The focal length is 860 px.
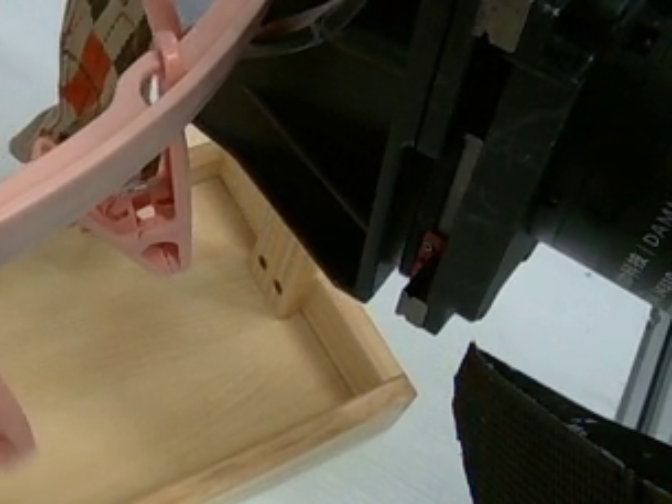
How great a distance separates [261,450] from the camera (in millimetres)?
479

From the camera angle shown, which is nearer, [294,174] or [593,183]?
[593,183]

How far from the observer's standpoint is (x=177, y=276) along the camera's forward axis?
581 mm

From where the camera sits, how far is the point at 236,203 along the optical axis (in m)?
0.622

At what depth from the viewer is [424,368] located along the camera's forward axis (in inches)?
23.50

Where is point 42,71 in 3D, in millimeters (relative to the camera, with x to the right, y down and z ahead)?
(-230, -143, 655)

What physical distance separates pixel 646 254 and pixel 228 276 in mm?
454

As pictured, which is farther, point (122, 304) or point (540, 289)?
point (540, 289)

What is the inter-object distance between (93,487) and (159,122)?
379 mm

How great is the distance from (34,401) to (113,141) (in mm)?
397

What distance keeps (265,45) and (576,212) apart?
7.1 centimetres

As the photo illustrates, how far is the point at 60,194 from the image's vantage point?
0.147 meters

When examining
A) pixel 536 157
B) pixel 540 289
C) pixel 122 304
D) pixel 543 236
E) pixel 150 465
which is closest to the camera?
pixel 536 157

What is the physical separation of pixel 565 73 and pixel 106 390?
1.468 ft

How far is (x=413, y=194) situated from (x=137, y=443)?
384mm

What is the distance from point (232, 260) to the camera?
59.9cm

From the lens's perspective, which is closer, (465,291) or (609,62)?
(609,62)

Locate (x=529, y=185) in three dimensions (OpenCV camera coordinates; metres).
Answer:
(0.031, -0.011, 0.146)

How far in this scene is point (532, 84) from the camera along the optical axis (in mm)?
131

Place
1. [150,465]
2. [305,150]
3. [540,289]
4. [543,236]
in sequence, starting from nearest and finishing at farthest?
[543,236]
[305,150]
[150,465]
[540,289]

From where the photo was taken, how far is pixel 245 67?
192mm

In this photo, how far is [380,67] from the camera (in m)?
0.162

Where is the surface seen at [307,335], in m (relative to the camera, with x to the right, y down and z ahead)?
(-0.021, 0.056, 0.581)
